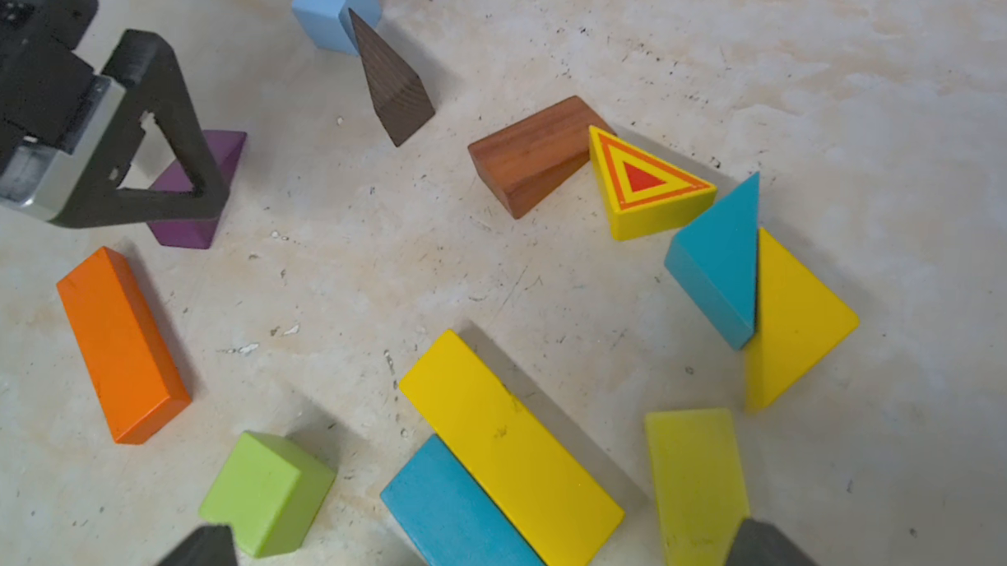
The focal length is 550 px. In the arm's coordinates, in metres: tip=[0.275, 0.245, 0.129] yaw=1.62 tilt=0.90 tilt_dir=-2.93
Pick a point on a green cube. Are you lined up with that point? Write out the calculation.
Green cube: pixel (268, 492)
Where the gripper would land if it went straight down: (550, 515)
Offset right in the picture ≈ -0.096 m
Offset up in the picture ≈ 0.006 m
Picture right, in the arm's axes = (cos(yaw), sin(yaw)) = (cos(1.62), sin(1.62)) = (-0.049, 0.999)
Picture up, in the arm's axes = (-sin(yaw), cos(yaw)) = (-0.999, -0.049)
Move = offset right * picture right + offset up * picture up = -0.096 * (-0.049, 0.999) + 0.006 * (-0.999, -0.049) = (-0.001, -0.096) m
New position = tip + move = (0.275, 0.245) + (-0.001, -0.096) = (0.274, 0.149) m
Distance to move = sqrt((-0.001)^2 + (-0.096)^2) = 0.096 m
Lined up (within 0.02 m)? 0.096 >= 0.02, so no
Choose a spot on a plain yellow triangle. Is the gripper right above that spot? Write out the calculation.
Plain yellow triangle: pixel (799, 317)
Where the gripper would land if it went straight down: (550, 515)
Offset right in the picture ≈ 0.085 m
Offset up in the picture ≈ 0.056 m
Picture right, in the arm's axes = (cos(yaw), sin(yaw)) = (cos(1.62), sin(1.62)) = (-0.049, 0.999)
Picture up, in the arm's axes = (-sin(yaw), cos(yaw)) = (-0.999, -0.049)
Move = offset right * picture right + offset up * picture up = 0.085 * (-0.049, 0.999) + 0.056 * (-0.999, -0.049) = (-0.060, 0.082) m
New position = tip + move = (0.275, 0.245) + (-0.060, 0.082) = (0.215, 0.327) m
Distance to move = sqrt((-0.060)^2 + 0.082^2) = 0.102 m
Lined up (within 0.02 m)? 0.102 >= 0.02, so no
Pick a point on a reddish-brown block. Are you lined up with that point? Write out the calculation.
Reddish-brown block: pixel (533, 155)
Where the gripper would land if it went straight down: (550, 515)
Offset right in the picture ≈ -0.002 m
Offset up in the picture ≈ 0.127 m
Picture right, in the arm's axes = (cos(yaw), sin(yaw)) = (cos(1.62), sin(1.62)) = (-0.049, 0.999)
Picture up, in the arm's axes = (-sin(yaw), cos(yaw)) = (-0.999, -0.049)
Move = offset right * picture right + offset up * picture up = -0.002 * (-0.049, 0.999) + 0.127 * (-0.999, -0.049) = (-0.127, -0.008) m
New position = tip + move = (0.275, 0.245) + (-0.127, -0.008) = (0.148, 0.237) m
Distance to move = sqrt((-0.127)^2 + (-0.008)^2) = 0.127 m
Lined up (within 0.02 m)? 0.127 >= 0.02, so no
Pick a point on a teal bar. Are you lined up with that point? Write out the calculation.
Teal bar: pixel (494, 559)
Where the gripper would land if it went straight down: (550, 515)
Offset right in the picture ≈ -0.019 m
Offset up in the picture ≈ -0.013 m
Picture right, in the arm's axes = (cos(yaw), sin(yaw)) = (cos(1.62), sin(1.62)) = (-0.049, 0.999)
Picture up, in the arm's axes = (-sin(yaw), cos(yaw)) = (-0.999, -0.049)
Move = offset right * picture right + offset up * picture up = -0.019 * (-0.049, 0.999) + (-0.013) * (-0.999, -0.049) = (0.014, -0.018) m
New position = tip + move = (0.275, 0.245) + (0.014, -0.018) = (0.289, 0.227) m
Distance to move = sqrt(0.014^2 + (-0.018)^2) = 0.023 m
Lined up (within 0.02 m)? 0.023 >= 0.02, so no
